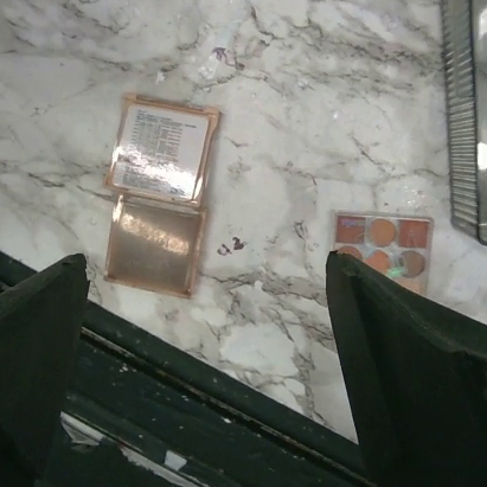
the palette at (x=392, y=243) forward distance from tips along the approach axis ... 10.2 centimetres.
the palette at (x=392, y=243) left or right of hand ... Right.
